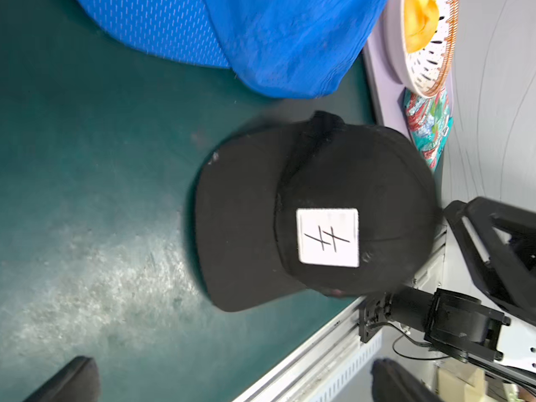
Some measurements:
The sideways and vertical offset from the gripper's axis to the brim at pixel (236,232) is 0.003 m to the right and 0.042 m down.
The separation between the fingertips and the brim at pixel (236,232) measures 0.166 m.
